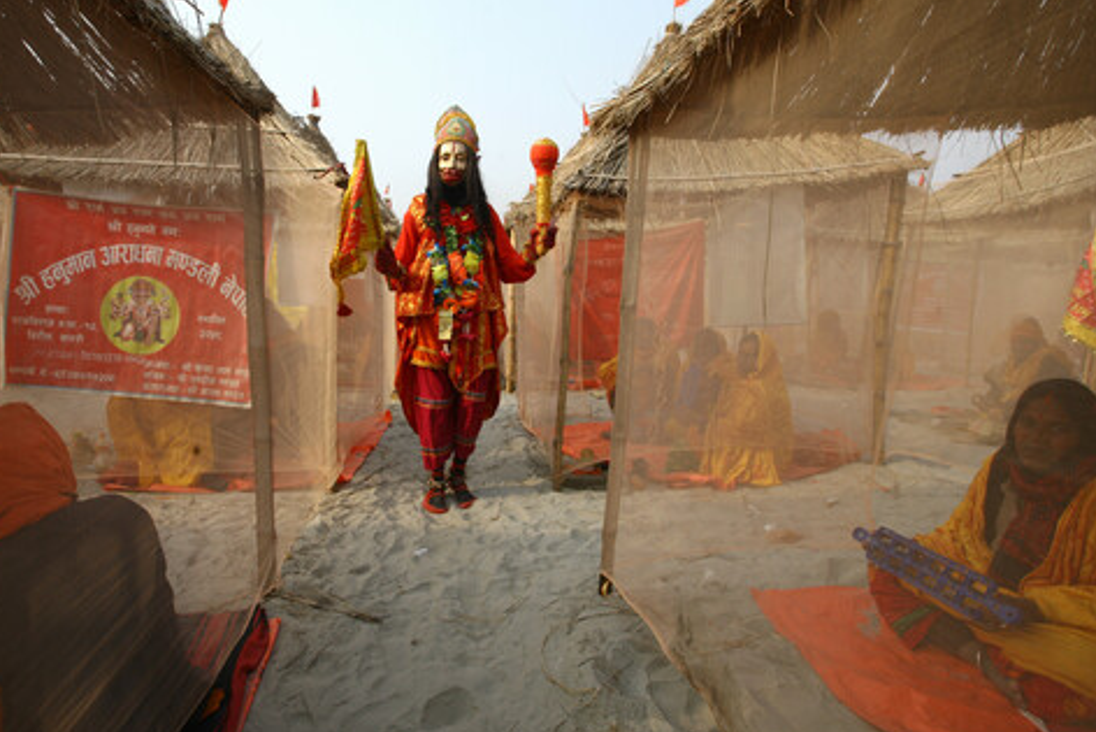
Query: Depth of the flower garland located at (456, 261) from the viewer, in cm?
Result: 326
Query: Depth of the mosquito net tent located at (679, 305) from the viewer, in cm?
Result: 271
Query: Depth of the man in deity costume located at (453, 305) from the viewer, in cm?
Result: 324
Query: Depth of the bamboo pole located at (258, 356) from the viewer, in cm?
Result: 233
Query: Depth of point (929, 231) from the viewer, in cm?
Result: 191
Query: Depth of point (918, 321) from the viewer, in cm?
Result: 195
